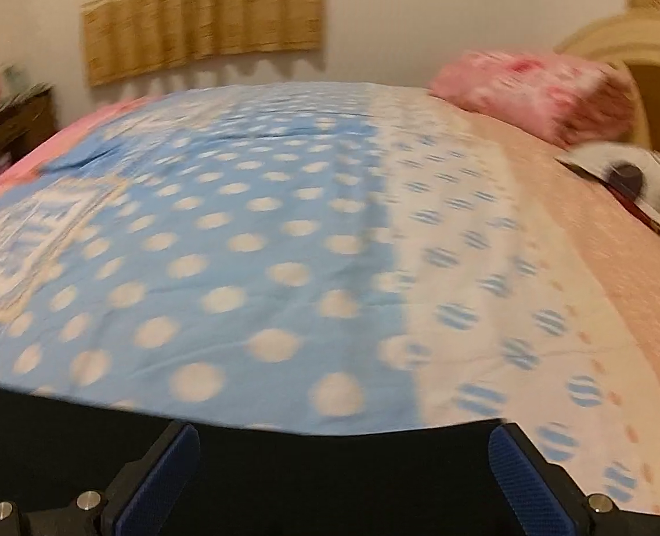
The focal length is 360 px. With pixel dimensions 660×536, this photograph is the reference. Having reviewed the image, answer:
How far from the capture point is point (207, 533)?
0.418 ft

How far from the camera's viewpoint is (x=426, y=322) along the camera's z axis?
250mm

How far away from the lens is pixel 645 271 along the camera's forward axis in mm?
311

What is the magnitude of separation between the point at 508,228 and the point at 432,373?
0.747 ft

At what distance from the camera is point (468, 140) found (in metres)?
0.59

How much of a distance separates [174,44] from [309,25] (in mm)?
767

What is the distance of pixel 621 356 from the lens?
0.22m

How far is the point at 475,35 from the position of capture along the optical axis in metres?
1.62

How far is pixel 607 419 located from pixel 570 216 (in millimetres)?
312

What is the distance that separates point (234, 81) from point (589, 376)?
2.18 metres

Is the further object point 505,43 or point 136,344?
point 505,43

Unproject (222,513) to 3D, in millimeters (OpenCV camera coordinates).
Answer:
(-54, 116, 136)

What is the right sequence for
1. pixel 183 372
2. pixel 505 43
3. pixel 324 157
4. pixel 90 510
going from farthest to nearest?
pixel 505 43 > pixel 324 157 > pixel 183 372 > pixel 90 510

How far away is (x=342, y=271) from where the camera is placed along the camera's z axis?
0.962 feet

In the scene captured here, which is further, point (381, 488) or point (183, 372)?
point (183, 372)

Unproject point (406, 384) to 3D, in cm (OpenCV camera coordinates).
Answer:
(4.7, 7.1, 20.8)

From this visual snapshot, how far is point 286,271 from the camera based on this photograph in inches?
11.54

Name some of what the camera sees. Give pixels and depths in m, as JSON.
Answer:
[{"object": "pink pillow", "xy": [536, 91], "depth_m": 0.696}]
